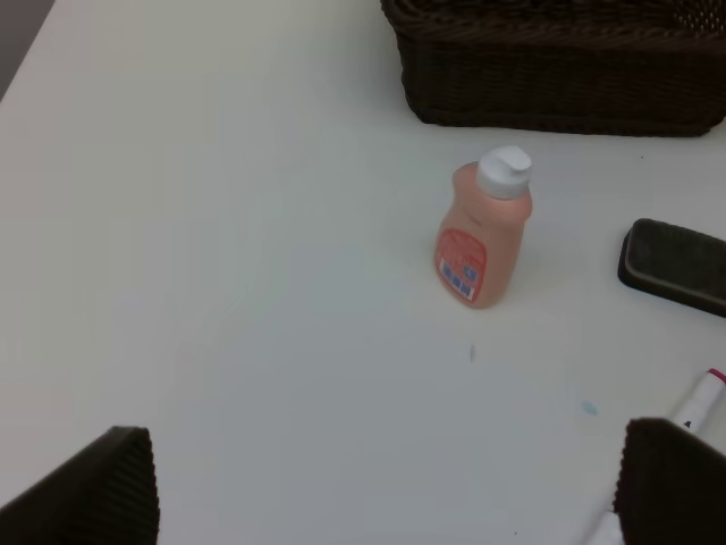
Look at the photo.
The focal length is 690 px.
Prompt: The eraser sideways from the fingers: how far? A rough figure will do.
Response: 19 centimeters right

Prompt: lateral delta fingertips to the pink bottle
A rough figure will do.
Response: 6 centimeters right

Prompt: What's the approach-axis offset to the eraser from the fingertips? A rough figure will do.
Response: about 30 centimeters

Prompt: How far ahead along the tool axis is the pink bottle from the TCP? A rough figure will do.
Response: about 24 centimeters

